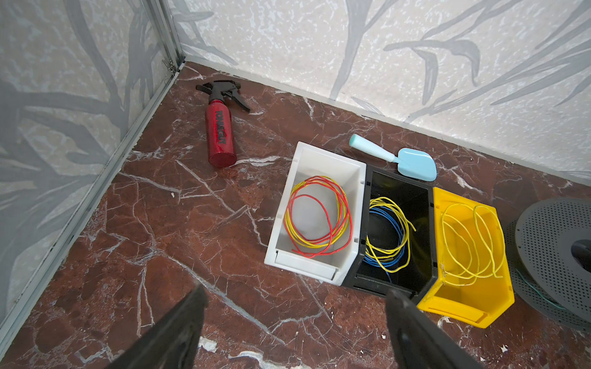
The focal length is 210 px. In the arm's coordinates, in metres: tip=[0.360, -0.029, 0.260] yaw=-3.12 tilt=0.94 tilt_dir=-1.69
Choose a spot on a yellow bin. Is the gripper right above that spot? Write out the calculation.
Yellow bin: pixel (475, 304)
Going straight down, the gripper lands at: (261, 296)
Offset right in the image ≈ 0.350 m
Offset up in the image ≈ -0.013 m
Image right, in the arm's axes = (cos(yaw), sin(yaw)) = (cos(-3.12), sin(-3.12)) = (-1.000, -0.022)
Image up, in the arm's axes = (-sin(yaw), cos(yaw)) = (0.022, -1.000)
Move = offset right × image right + offset up × image up = 0.350 × (-1.000, -0.022) + (-0.013) × (0.022, -1.000) = (-0.350, 0.005) m
Goal = tip + move = (0.360, -0.029) + (-0.350, 0.005) = (0.010, -0.024) m
Distance to move = √((-0.350)² + 0.005²) = 0.350 m
Lined up (within 0.02 m)? 0.350 ≥ 0.02, so no
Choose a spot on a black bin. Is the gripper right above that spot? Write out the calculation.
Black bin: pixel (409, 192)
Going straight down, the gripper lands at: (261, 296)
Offset right in the image ≈ 0.245 m
Offset up in the image ≈ 0.152 m
Image right, in the arm's axes = (cos(yaw), sin(yaw)) = (cos(-3.12), sin(-3.12)) = (-1.000, -0.022)
Image up, in the arm's axes = (-sin(yaw), cos(yaw)) = (0.022, -1.000)
Move = offset right × image right + offset up × image up = 0.245 × (-1.000, -0.022) + 0.152 × (0.022, -1.000) = (-0.242, -0.157) m
Goal = tip + move = (0.360, -0.029) + (-0.242, -0.157) = (0.118, -0.186) m
Distance to move = √((-0.242)² + (-0.157)²) = 0.288 m
Lined up (within 0.02 m)? 0.288 ≥ 0.02, so no
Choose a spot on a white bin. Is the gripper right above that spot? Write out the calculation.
White bin: pixel (315, 162)
Going straight down, the gripper lands at: (261, 296)
Offset right in the image ≈ 0.074 m
Offset up in the image ≈ 0.191 m
Image right, in the arm's axes = (cos(yaw), sin(yaw)) = (cos(-3.12), sin(-3.12)) = (-1.000, -0.022)
Image up, in the arm's axes = (-sin(yaw), cos(yaw)) = (0.022, -1.000)
Move = offset right × image right + offset up × image up = 0.074 × (-1.000, -0.022) + 0.191 × (0.022, -1.000) = (-0.070, -0.193) m
Goal = tip + move = (0.360, -0.029) + (-0.070, -0.193) = (0.290, -0.222) m
Distance to move = √((-0.070)² + (-0.193)²) = 0.205 m
Lined up (within 0.02 m)? 0.205 ≥ 0.02, so no
